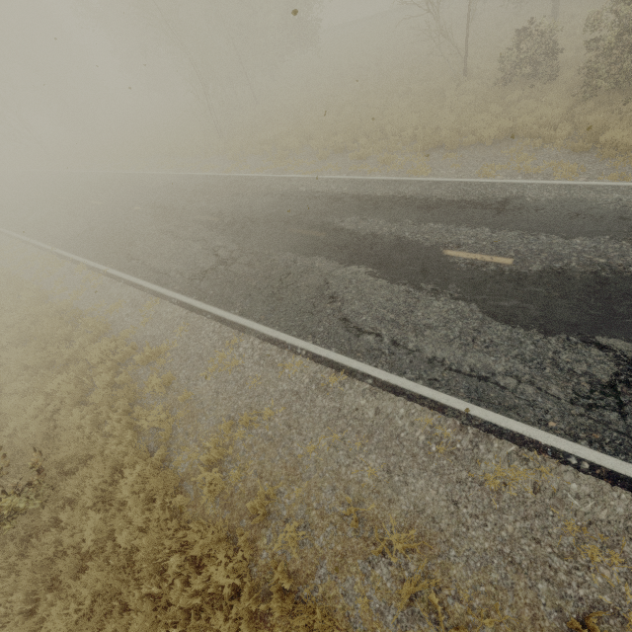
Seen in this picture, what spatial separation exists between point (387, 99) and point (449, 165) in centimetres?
804

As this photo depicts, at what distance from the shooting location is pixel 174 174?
58.9 ft

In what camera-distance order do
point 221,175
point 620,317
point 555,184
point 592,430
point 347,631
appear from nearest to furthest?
point 347,631
point 592,430
point 620,317
point 555,184
point 221,175

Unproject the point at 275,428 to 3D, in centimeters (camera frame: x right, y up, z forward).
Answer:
(-80, -218, 615)

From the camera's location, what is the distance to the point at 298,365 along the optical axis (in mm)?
6914

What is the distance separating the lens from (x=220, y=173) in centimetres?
1609

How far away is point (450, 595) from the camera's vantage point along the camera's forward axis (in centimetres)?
399

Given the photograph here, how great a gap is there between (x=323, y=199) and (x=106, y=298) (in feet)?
27.6

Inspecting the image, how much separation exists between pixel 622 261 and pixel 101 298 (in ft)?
47.7

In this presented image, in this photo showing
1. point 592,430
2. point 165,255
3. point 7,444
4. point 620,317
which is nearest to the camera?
point 592,430

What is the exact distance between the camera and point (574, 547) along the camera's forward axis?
398cm

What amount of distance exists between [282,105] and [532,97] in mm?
15105

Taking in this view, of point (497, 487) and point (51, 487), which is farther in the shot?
point (51, 487)

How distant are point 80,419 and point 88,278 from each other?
711 cm

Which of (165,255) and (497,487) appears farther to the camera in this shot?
(165,255)

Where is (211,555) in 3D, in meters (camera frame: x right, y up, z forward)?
(-1.58, -3.62, 4.78)

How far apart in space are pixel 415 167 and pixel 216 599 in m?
12.8

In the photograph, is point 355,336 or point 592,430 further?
point 355,336

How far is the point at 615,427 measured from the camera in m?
4.53

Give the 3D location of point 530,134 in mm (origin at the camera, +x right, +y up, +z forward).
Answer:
(7211, 6084, 10609)

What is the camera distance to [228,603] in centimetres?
438

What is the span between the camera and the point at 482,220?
26.7 ft

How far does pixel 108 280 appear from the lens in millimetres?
11883
